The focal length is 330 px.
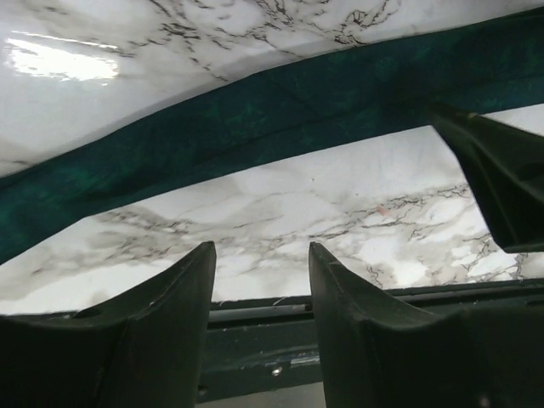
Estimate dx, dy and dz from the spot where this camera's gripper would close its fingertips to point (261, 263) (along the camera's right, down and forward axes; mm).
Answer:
(-3, 21, 91)

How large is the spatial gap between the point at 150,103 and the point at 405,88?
12.5cm

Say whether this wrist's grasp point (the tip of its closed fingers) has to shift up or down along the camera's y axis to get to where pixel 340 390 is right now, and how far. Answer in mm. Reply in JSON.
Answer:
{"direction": "down", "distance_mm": 24}

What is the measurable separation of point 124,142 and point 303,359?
11.18 inches

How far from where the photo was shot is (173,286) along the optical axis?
9.4 cm

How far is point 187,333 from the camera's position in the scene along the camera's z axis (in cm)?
10.1

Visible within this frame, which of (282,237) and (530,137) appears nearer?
(530,137)

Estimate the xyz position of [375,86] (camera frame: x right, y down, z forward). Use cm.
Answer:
(5.0, -6.0, 16.4)

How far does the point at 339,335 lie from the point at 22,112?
15.5cm

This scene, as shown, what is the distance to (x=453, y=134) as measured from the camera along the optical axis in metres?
0.156

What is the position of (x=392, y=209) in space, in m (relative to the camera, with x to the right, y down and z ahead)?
(0.085, 0.001, 0.240)

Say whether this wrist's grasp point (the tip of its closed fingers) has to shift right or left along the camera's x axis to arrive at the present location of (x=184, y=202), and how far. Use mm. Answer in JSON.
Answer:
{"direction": "left", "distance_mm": 45}

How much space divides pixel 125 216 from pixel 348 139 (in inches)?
5.21

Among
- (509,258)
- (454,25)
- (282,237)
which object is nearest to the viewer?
(454,25)

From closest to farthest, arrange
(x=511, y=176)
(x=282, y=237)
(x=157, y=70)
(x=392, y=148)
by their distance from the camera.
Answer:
(x=511, y=176)
(x=157, y=70)
(x=392, y=148)
(x=282, y=237)

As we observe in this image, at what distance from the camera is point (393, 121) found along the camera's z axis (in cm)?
18.4

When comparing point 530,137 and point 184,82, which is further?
point 184,82

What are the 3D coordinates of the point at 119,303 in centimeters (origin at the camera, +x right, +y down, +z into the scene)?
(-3.8, 2.3, 8.1)

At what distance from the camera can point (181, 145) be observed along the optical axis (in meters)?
0.158

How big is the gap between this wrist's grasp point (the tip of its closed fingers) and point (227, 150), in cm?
5.4

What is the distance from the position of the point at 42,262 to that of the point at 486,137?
0.235m

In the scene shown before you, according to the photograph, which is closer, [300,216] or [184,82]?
[184,82]

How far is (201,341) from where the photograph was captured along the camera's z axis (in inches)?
4.68

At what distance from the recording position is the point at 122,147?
152 millimetres

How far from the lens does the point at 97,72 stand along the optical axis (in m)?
0.139

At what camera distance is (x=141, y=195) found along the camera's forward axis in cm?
17.3

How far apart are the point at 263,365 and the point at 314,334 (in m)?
0.060
